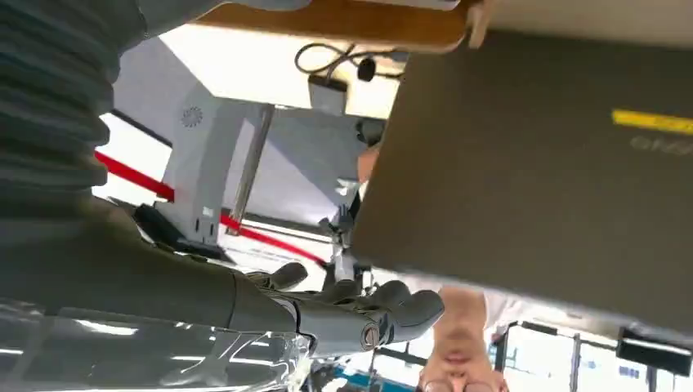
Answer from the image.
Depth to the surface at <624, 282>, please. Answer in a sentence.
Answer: From where the picture was taken, the surface at <624, 282> is about 0.16 m away.
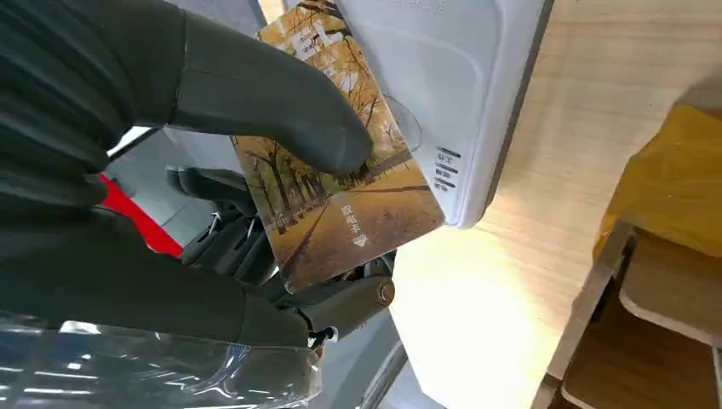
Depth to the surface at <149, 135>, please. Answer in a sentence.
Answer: From where the picture was taken, the surface at <149, 135> is about 3.84 m away.
